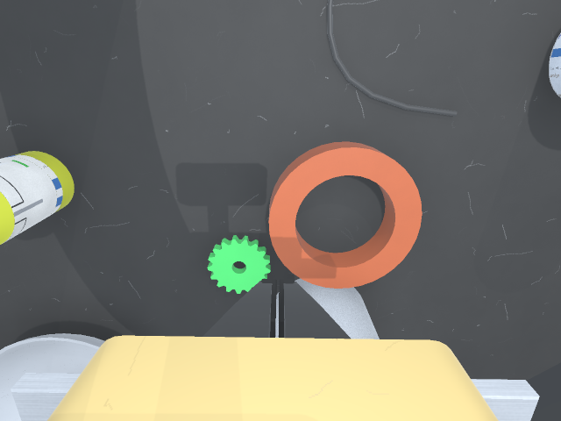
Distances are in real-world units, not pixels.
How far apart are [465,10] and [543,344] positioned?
321 millimetres

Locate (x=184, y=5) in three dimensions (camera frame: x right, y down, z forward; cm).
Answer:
(-6.3, -13.4, 21.0)

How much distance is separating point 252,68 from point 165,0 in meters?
0.07

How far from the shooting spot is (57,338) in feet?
0.86

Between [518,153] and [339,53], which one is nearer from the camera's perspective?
[339,53]

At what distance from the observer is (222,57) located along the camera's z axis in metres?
0.22

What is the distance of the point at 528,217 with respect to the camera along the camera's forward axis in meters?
0.27

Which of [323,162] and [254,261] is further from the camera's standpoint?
[254,261]

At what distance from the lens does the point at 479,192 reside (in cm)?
26.3

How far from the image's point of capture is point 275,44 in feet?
0.72

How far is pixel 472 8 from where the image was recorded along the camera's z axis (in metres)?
0.21

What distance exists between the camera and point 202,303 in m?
0.30

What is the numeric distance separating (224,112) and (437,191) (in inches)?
7.06

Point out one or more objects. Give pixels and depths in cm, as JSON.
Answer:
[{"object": "gear", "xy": [238, 253], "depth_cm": 26.9}]

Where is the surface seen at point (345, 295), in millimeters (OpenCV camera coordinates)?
(54, 70, 267)

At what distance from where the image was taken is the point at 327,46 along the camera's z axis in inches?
8.71

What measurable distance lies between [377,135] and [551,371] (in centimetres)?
55.9

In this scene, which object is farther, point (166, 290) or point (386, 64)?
point (166, 290)
